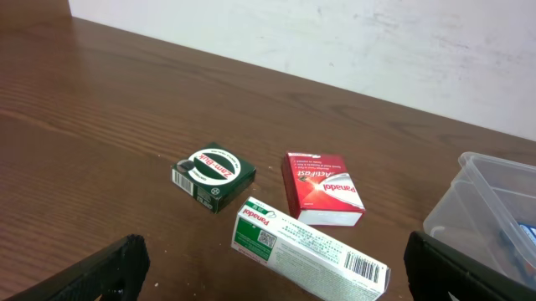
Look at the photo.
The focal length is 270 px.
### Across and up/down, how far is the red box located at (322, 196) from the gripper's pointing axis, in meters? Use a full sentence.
In the gripper's own frame, pointing the fingers straight at the red box located at (322, 196) calls for a shift of 0.054 meters right and 0.093 meters down.

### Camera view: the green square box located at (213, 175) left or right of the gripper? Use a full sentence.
The side of the gripper that the green square box located at (213, 175) is on is the left.

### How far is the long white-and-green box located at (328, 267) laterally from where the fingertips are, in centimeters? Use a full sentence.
Laterally, the long white-and-green box located at (328, 267) lies away from the gripper tips by 4.4 centimeters right.

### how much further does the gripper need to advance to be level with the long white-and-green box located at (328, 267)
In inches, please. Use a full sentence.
For the fingertips to be even with the long white-and-green box located at (328, 267), the arm must advance 2.8 inches.

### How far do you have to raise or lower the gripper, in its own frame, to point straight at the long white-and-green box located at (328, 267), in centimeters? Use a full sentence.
In the gripper's own frame, the vertical correction needed to align with the long white-and-green box located at (328, 267) is 9.3 centimeters down.

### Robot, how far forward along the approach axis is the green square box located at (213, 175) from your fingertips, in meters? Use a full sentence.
The gripper's remaining advance to be level with the green square box located at (213, 175) is 0.169 meters.

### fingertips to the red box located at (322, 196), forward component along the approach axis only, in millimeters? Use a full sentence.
The along-axis distance from the fingertips to the red box located at (322, 196) works out to 162 millimeters.

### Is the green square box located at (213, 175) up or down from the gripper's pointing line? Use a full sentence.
For pointing at the green square box located at (213, 175), the required vertical shift in the gripper frame is down.

